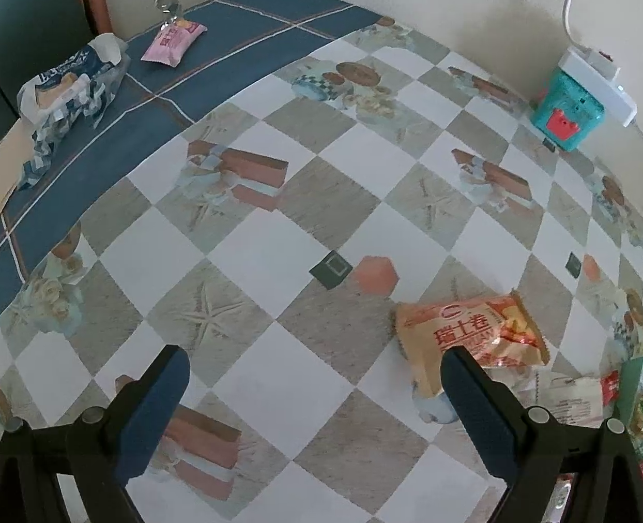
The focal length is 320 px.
Operator: What is the distance between the camera and the point at (138, 457) (cm)? Digits only.
Robot: 6.1
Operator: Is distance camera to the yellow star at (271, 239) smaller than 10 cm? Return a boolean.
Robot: No yellow star visible
